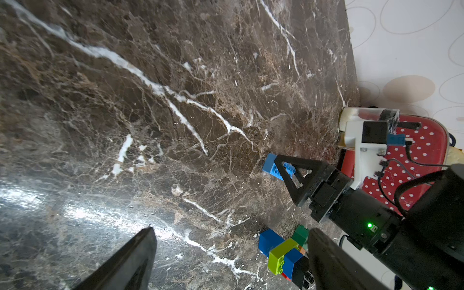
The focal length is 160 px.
Report fingertip-to-lime green plastic brick at (282, 249) range. I need it in cm. Leave out the unit.
Answer: 25.5
Could you tell me how far to the left or right the blue brick at (271, 240) is from the fingers, in cm? Leave out the unit. Count right as positive.
Answer: 8.2
How far in front of the tool tip does the blue brick at (271, 240) sit along the tool axis, ignoring sideways offset, in cm? Leave out the unit.
Answer: 14.2
Vertically, in the gripper's view, how far is the blue brick at (271, 240) from the jaws' center line, in cm? Leave out the unit. Positive means up.
Answer: -21.0
